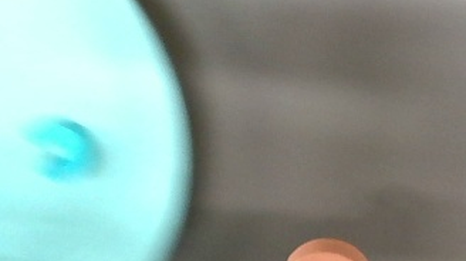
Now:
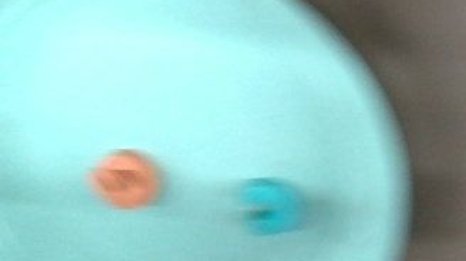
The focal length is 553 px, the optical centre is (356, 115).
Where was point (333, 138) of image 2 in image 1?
[133, 77]
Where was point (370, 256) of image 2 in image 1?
[171, 201]
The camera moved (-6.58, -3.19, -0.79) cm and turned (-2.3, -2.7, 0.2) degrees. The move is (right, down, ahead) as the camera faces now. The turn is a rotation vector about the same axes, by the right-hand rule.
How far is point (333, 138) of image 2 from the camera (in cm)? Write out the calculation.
Same point in image 1: (133, 77)
Lens distortion: small
With the camera's turn undone = (133, 77) rotated by (2.3, 2.7, -0.2) degrees = (162, 56)
Shift in x = 162 − 333 = -171 px
Pixels from centre = 162 − 356 = -194 px
Depth = (focal length × move right − pixels from centre × move ahead) ÷ shift = (553 × (-6.58) − (-194) × (-0.79)) ÷ (-171) = (-3638.74 − 153.26) ÷ (-171) = -3792 ÷ (-171) = 22.2 cm
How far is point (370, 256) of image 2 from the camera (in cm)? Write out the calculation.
Same point in image 1: (171, 201)
Lens distortion: small
With the camera's turn undone = (171, 201) rotated by (2.3, 2.7, -0.2) degrees = (201, 178)
Shift in x = 201 − 370 = -169 px
Pixels from centre = 201 − 356 = -155 px
Depth = (focal length × move right − pixels from centre × move ahead) ÷ shift = (553 × (-6.58) − (-155) × (-0.79)) ÷ (-169) = (-3638.74 − 122.45) ÷ (-169) = -3761.19 ÷ (-169) = 22.3 cm
